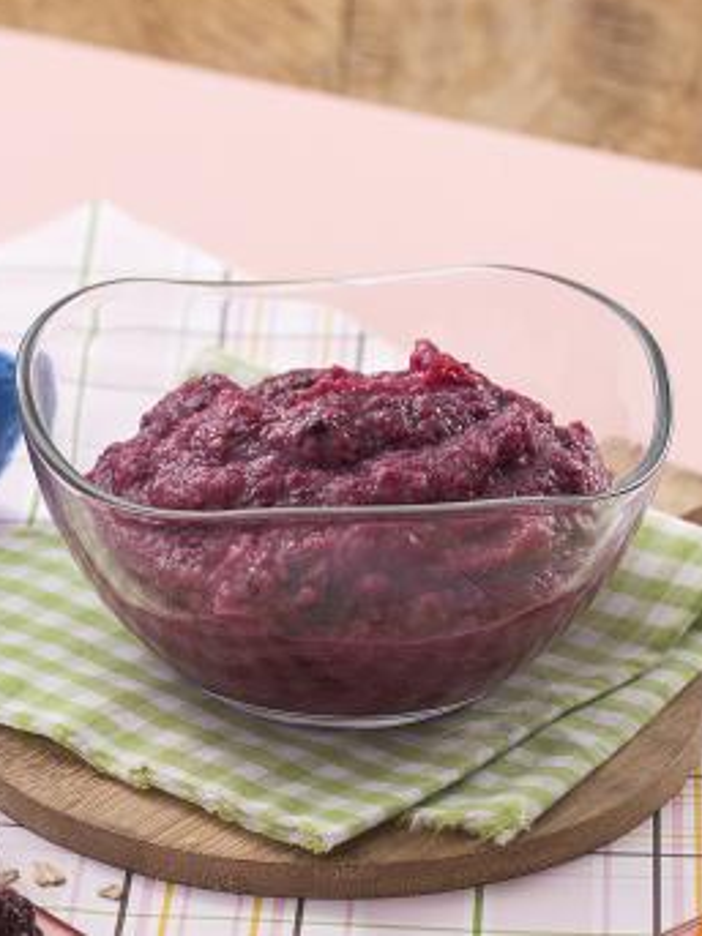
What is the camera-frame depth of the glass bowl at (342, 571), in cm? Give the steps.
Edges: (22, 428), (675, 428)
Real size across the view ≈ 12.9 cm
Size in the image = 675 - 22 = 653 px
Focal length ≈ 3860 px
Distance = focal length * real size / size in the image = 3860 * 12.9 / 653 = 76.3 cm
